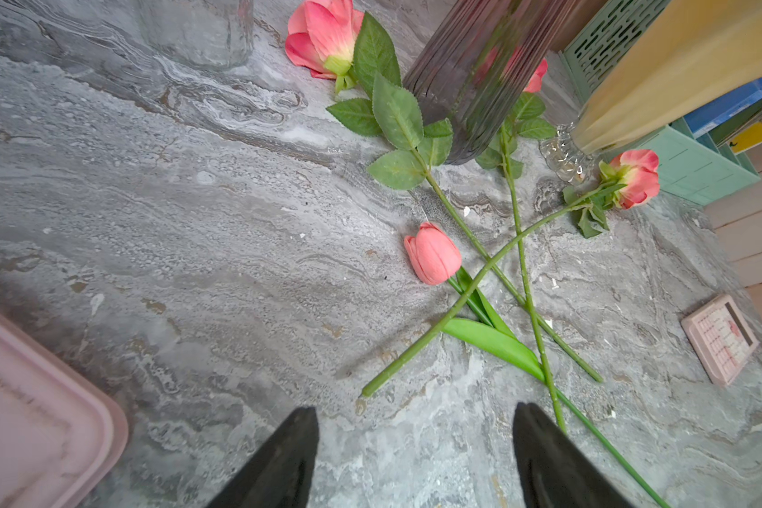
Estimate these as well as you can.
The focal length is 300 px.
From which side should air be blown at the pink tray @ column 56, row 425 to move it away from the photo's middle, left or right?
Right.
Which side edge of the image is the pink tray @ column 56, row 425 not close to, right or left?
Right.
